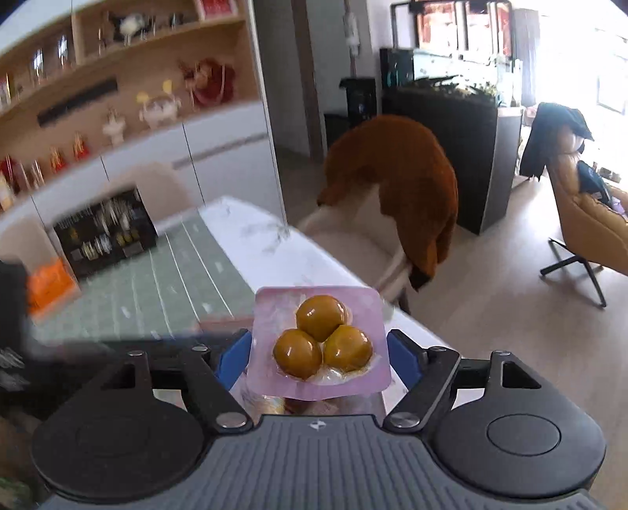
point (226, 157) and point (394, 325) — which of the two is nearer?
point (394, 325)

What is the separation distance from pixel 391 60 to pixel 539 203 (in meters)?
1.84

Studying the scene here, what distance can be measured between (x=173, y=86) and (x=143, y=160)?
1.545 feet

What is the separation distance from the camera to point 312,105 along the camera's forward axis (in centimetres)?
289.1

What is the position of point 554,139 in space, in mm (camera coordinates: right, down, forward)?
(1300, -688, 1096)

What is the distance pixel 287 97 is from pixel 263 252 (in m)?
3.18

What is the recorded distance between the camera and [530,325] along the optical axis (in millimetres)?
1197

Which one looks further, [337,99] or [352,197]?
[337,99]

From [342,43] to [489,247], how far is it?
2.11 m

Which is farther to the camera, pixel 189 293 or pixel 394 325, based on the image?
pixel 189 293

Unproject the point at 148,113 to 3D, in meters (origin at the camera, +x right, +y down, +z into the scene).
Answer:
(-0.842, -0.756, 1.139)

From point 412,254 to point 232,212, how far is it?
521 mm

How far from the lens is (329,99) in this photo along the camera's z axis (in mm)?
2638

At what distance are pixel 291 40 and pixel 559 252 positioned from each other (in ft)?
10.63

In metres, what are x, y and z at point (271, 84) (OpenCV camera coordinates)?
(-0.571, -2.246, 3.127)

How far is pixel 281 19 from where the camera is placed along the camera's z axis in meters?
2.39

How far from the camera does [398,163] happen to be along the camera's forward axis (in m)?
0.84

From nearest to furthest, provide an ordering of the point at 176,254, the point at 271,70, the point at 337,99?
the point at 176,254, the point at 337,99, the point at 271,70

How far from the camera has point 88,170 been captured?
0.98 m

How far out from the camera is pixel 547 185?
241.1 cm

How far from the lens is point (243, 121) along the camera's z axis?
1.29 m

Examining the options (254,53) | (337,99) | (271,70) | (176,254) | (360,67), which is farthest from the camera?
(271,70)

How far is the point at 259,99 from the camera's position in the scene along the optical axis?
4.173 feet
